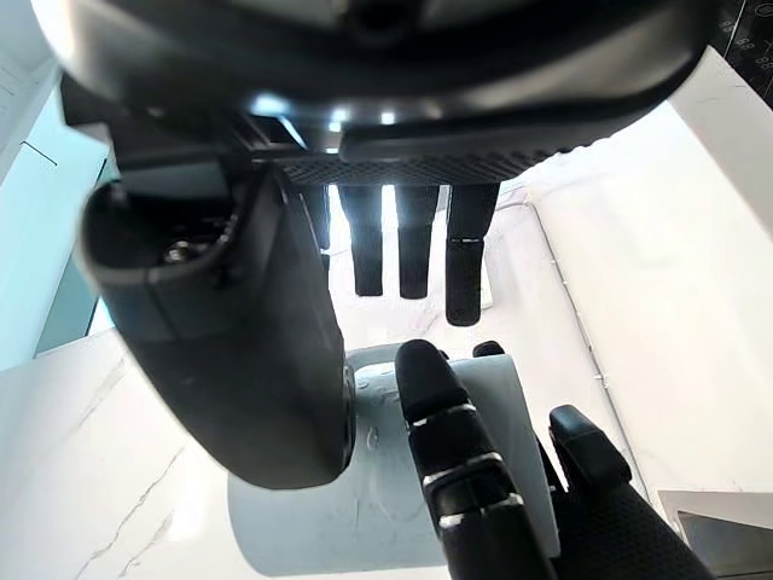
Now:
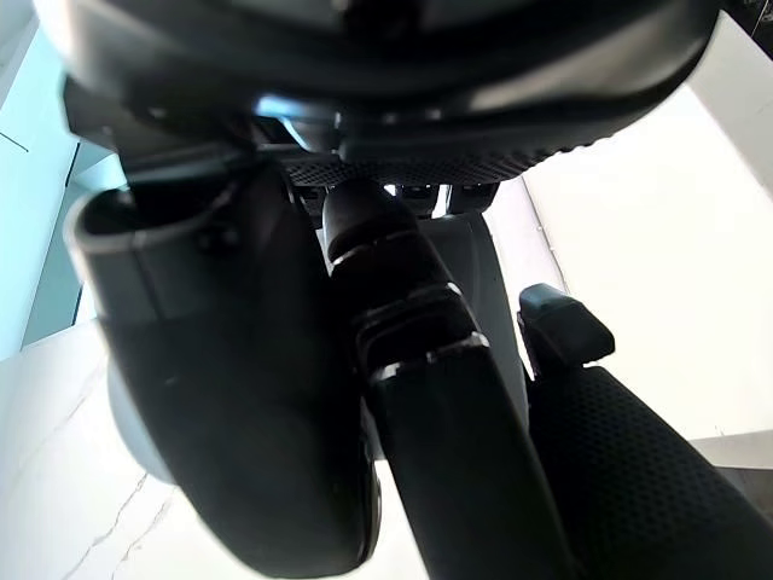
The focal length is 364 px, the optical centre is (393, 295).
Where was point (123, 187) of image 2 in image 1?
on the gripper
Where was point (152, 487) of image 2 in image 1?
[154, 502]
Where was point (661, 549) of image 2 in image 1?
out of view
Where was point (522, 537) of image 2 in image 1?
out of view
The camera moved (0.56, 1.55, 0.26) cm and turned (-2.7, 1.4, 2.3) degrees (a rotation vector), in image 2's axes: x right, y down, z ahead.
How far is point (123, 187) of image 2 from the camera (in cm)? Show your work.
Match in image 1: it moves with the camera, so can't triangulate
Depth by eye: about 5.5 cm
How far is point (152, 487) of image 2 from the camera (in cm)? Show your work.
Match in image 1: (154, 502)
Lens distortion: small
Corrected for the turn = (154, 502) rotated by (2.7, -1.4, -2.3) degrees = (156, 492)
Disparity in y = 492 - 487 = 5 px, too small to triangulate
Depth by eye: about 78.3 cm
